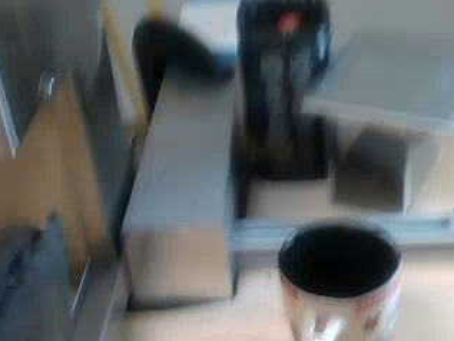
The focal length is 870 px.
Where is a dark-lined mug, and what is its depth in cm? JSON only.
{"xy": [338, 301], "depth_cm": 53.9}
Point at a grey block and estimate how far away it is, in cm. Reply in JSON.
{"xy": [186, 194], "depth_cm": 68.3}
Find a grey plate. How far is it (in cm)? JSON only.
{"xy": [406, 79], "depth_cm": 74.9}
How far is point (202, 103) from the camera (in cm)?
81.6
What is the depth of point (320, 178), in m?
0.823
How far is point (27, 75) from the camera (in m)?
0.503
